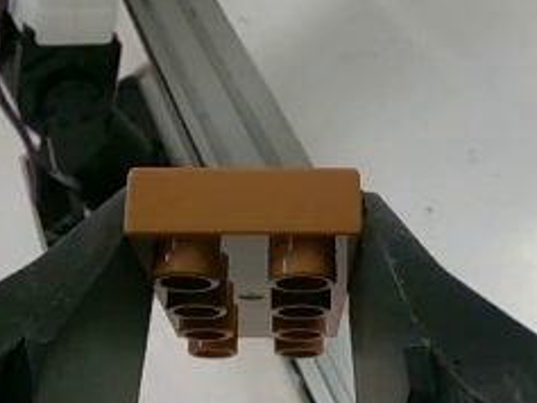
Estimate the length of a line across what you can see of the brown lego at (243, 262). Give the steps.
True size ~ 2.8 cm
Edges: (146, 262), (347, 262)
Size in the image = 347 - 146 = 201 px
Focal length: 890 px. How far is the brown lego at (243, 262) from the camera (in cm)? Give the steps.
Depth = focal length * true size / size in the image = 890 * 2.8 / 201 = 12.4 cm
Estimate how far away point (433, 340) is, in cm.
8.3
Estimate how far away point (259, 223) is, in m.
0.118
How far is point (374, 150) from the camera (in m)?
0.552
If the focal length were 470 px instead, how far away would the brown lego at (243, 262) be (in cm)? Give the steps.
Depth = focal length * true size / size in the image = 470 * 2.8 / 201 = 6.5 cm
